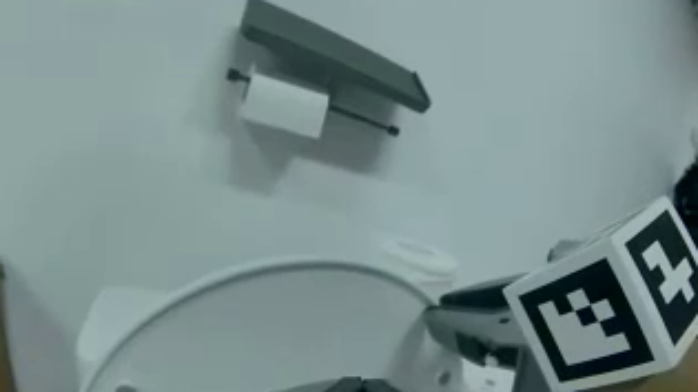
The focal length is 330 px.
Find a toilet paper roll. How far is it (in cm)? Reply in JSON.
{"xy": [293, 107], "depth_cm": 40.8}
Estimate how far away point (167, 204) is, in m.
0.430
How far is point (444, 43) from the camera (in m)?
0.547
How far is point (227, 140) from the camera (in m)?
0.446
